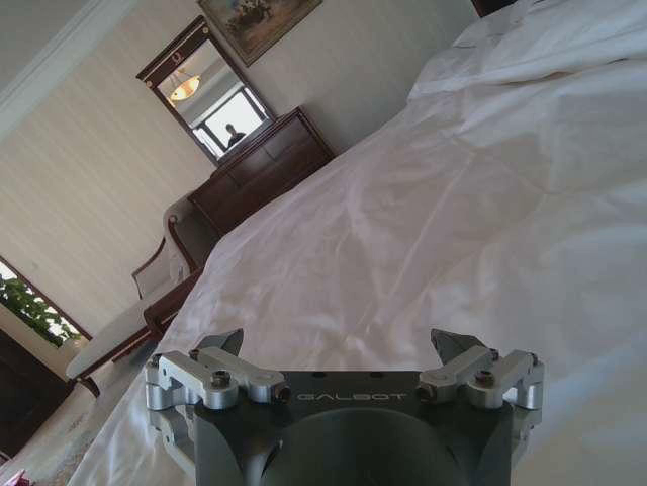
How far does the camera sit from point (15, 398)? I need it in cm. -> 414.7 centimetres
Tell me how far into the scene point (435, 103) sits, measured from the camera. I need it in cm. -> 114.9 centimetres
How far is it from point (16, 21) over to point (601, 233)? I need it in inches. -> 145.2 inches
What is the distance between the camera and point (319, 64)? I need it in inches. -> 129.9 inches
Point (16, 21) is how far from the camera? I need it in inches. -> 107.6 inches
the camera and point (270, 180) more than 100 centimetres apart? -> yes
